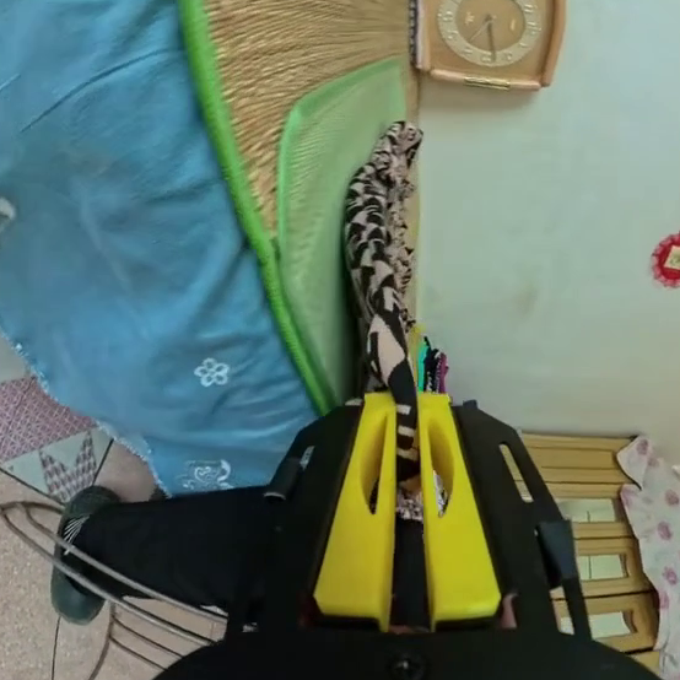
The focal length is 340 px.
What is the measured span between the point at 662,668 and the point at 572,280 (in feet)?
7.090

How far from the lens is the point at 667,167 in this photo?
764 millimetres

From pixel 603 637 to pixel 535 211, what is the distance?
2.113 meters

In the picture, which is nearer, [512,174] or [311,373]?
[311,373]

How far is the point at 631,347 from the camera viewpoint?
4.339ft

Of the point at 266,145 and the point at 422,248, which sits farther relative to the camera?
the point at 422,248

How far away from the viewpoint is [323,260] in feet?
0.978

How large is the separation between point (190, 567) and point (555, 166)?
4.482ft

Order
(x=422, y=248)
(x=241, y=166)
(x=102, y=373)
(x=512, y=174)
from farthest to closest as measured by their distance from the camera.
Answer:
(x=422, y=248)
(x=512, y=174)
(x=102, y=373)
(x=241, y=166)

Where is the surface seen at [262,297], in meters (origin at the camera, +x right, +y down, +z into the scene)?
(-0.046, -0.025, 0.204)

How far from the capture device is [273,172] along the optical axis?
192 mm

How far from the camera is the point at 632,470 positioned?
61.96 inches

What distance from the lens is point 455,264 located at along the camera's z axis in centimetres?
134.7

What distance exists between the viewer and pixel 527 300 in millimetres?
1356

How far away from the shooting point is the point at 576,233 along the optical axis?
108.1cm

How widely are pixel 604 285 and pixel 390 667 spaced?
1.603 meters

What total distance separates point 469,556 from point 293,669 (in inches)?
1.66

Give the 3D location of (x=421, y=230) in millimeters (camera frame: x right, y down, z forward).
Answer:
(297, -428, 1281)

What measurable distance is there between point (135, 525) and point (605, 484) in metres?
2.385

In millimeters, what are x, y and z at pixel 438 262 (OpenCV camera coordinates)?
(390, -326, 1361)

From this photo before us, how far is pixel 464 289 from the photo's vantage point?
141.2cm

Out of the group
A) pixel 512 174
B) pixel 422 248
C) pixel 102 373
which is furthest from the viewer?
pixel 422 248

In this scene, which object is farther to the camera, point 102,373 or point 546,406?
point 546,406
